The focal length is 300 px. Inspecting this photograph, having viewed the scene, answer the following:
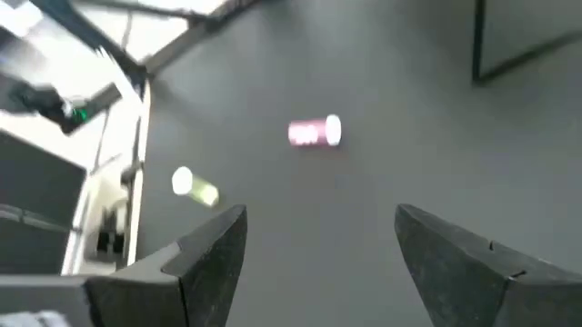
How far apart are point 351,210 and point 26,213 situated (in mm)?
2343

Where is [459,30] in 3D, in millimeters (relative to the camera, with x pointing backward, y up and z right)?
(-349, 161, 200)

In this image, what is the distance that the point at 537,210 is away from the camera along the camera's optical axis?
0.776ft

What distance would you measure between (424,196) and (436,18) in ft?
0.80

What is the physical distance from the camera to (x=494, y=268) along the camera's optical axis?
0.199 feet

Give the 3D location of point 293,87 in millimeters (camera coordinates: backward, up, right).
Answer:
(-441, 116, 2)

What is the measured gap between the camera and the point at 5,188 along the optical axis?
1.81 m

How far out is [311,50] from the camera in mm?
461

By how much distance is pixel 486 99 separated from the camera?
0.30 metres

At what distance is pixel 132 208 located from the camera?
1.620 ft

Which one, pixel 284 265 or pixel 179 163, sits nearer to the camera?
pixel 284 265

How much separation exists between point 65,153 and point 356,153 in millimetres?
2687

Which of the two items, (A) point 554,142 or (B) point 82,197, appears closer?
(A) point 554,142

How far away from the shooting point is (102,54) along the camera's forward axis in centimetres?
61.7

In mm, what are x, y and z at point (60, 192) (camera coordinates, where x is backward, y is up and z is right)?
(-2100, -196, -1669)

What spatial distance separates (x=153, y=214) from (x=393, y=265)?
36.7 cm

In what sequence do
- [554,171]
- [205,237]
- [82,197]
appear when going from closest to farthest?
[205,237] → [554,171] → [82,197]

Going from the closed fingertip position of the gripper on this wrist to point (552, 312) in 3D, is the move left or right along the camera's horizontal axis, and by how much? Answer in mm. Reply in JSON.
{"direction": "right", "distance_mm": 33}

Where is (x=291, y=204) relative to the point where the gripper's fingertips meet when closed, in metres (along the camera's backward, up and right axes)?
(-0.240, -0.029, -0.011)

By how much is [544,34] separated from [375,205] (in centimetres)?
24.6

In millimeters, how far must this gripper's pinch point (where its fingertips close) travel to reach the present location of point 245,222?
28

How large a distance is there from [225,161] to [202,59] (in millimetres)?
295

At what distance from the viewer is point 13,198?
71.74 inches

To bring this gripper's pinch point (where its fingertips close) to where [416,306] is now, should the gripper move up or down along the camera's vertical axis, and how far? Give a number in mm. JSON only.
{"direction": "down", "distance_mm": 101}

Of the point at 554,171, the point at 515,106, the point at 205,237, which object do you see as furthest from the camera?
the point at 515,106

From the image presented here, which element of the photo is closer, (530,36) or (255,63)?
(530,36)

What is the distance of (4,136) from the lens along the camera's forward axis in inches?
76.86
